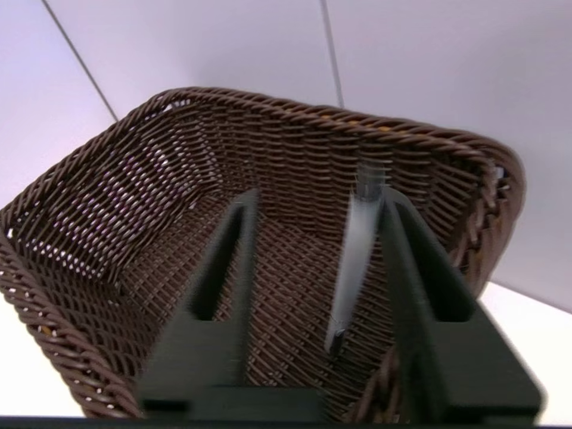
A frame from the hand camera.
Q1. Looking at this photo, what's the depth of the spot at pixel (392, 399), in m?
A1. 0.122 m.

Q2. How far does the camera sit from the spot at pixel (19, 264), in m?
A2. 0.226 m.

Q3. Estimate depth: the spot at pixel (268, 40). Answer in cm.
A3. 25.7 cm.

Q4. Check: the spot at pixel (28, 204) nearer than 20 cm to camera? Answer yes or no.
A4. No.

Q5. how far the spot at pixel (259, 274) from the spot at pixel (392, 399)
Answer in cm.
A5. 18.3 cm.

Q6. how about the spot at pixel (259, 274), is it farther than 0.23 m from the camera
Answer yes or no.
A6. Yes.

